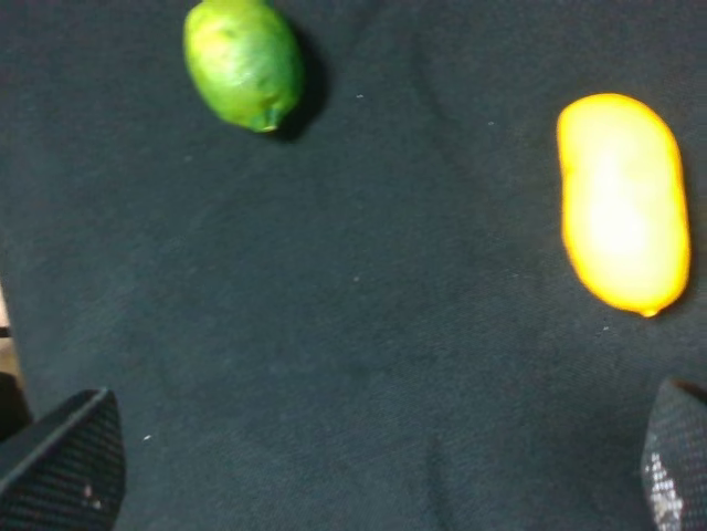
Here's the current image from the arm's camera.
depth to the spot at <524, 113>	400 millimeters
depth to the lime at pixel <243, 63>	367 millimeters
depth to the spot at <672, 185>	342 millimeters
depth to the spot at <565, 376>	385 millimeters
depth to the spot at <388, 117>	411 millimeters
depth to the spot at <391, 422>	396 millimeters
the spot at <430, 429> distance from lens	393 millimeters
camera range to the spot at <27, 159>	443 millimeters
